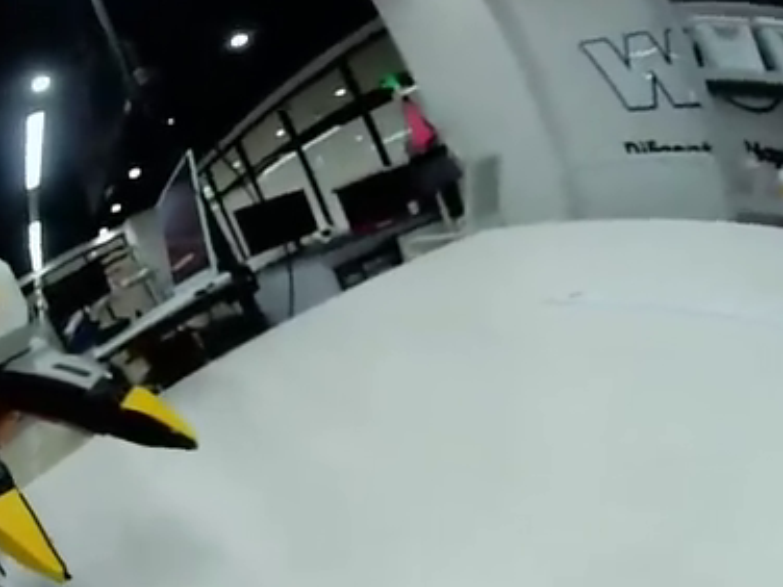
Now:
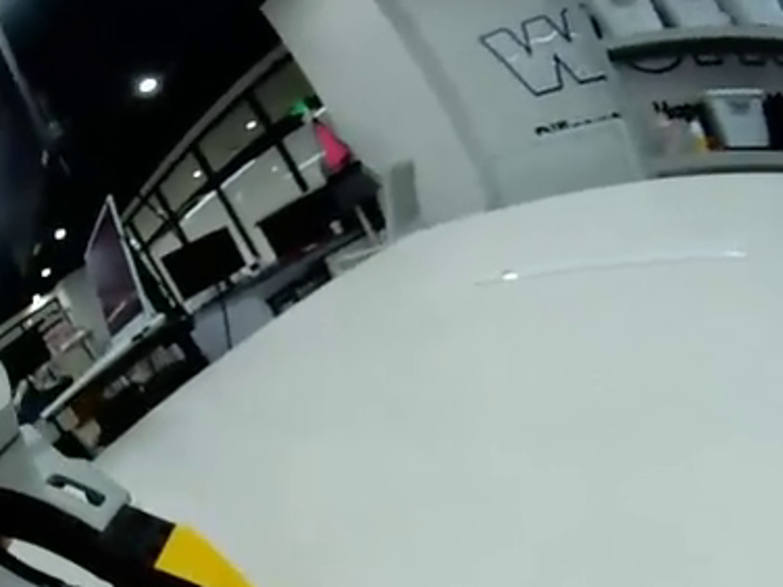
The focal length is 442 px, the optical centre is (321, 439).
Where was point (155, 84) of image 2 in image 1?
[246, 40]
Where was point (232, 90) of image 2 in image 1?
[324, 56]
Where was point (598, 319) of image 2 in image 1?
[660, 360]
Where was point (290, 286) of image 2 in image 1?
[359, 259]
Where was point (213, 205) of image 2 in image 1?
[292, 165]
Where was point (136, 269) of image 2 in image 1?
[207, 223]
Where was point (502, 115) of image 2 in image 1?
[594, 124]
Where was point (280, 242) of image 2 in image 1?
[354, 213]
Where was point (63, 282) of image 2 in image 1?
[132, 219]
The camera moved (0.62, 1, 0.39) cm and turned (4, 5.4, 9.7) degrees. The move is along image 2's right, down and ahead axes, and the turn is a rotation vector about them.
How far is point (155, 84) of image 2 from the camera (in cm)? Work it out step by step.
In image 1: (246, 40)
Lens distortion: too large to triangulate
Depth ≈ 218.8 cm
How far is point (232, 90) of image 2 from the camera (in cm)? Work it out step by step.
In image 1: (324, 56)
Lens distortion: too large to triangulate
Depth ≈ 250.9 cm
